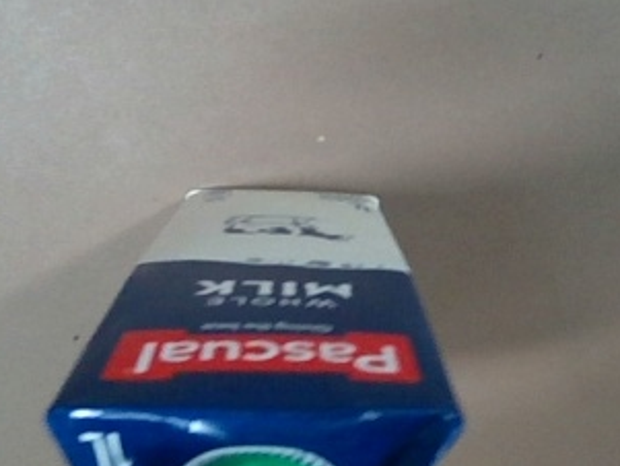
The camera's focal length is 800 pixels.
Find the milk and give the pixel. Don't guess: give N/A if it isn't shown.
[264, 351]
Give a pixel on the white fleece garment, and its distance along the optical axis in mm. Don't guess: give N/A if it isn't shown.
N/A
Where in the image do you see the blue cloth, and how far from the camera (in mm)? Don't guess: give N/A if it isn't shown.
N/A
